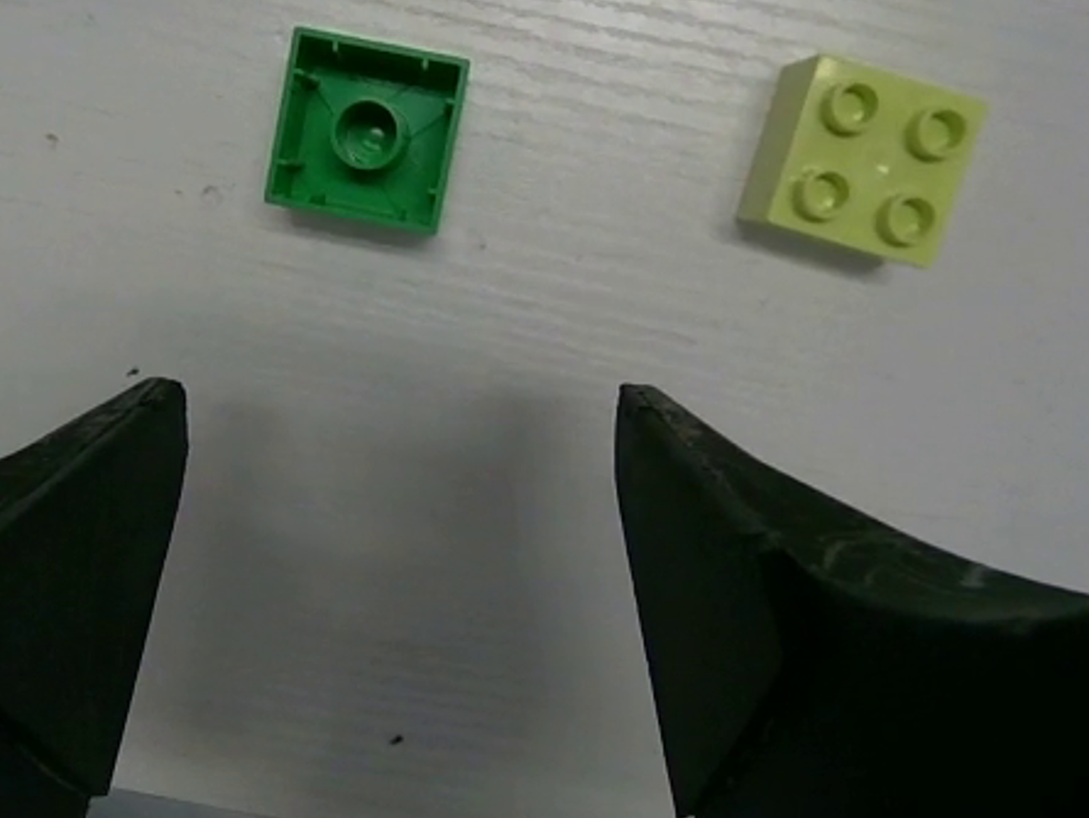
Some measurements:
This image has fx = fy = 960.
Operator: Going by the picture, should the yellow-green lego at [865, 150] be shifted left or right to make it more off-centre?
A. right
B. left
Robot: A.
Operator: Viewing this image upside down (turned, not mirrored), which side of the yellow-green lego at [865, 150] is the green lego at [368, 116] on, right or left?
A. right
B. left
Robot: A.
